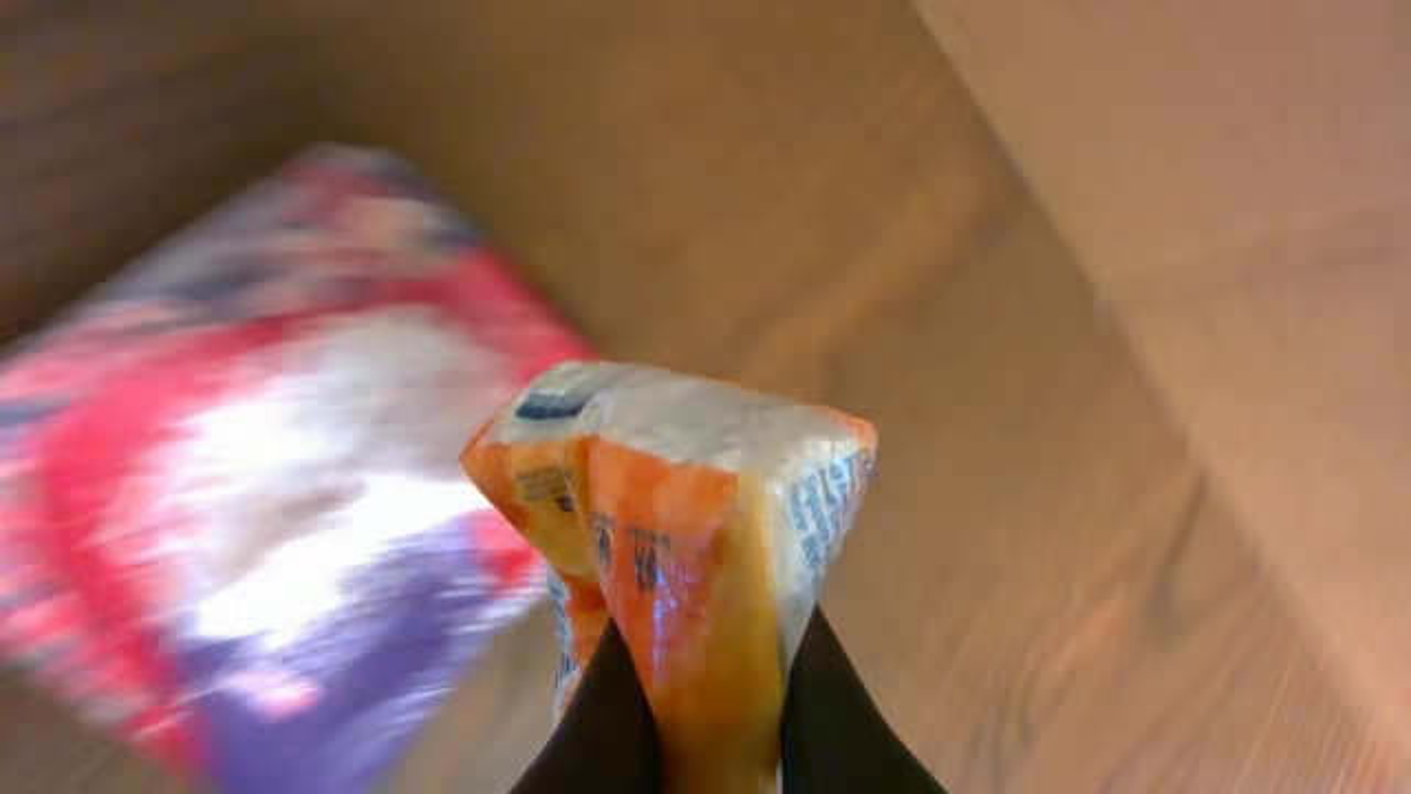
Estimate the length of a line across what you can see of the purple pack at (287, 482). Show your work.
True size ≈ 11.7 cm
Edges: (80, 303), (476, 647)
Size in pixels = √((476 - 80)² + (647 - 303)²) = 525 px
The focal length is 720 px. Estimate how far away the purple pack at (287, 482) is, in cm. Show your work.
Depth = focal length · true size / size in pixels = 720 · 11.7 / 525 = 16.0 cm
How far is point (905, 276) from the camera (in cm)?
31.5
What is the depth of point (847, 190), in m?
0.31
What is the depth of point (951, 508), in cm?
31.1
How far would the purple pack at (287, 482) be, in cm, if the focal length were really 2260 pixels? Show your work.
Depth = focal length · true size / size in pixels = 2260 · 11.7 / 525 = 50.4 cm
